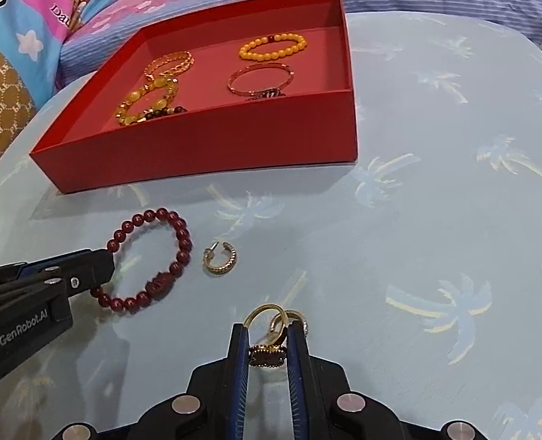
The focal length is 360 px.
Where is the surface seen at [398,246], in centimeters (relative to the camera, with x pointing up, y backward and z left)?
(-1.3, -17.2, -6.4)

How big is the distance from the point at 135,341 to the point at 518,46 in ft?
1.420

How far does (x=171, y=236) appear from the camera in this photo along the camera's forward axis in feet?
0.692

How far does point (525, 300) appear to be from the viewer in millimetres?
137

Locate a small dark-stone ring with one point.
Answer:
(267, 354)

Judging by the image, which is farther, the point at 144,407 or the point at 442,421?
the point at 144,407

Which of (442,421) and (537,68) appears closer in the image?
(442,421)

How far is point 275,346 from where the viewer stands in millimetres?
127

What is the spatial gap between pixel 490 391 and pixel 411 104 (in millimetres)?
202

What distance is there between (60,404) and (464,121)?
0.313 m

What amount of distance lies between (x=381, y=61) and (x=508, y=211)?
0.185 m

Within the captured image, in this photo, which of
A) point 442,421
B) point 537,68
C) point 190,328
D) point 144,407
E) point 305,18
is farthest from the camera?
point 305,18

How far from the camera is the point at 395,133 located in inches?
8.86

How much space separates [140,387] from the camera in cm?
15.4

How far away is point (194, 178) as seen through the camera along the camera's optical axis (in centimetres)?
23.8

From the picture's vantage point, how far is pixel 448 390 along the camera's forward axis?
4.87 inches

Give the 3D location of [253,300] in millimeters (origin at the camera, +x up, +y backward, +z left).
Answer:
(-39, -172, 9)

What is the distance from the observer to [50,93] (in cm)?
48.8
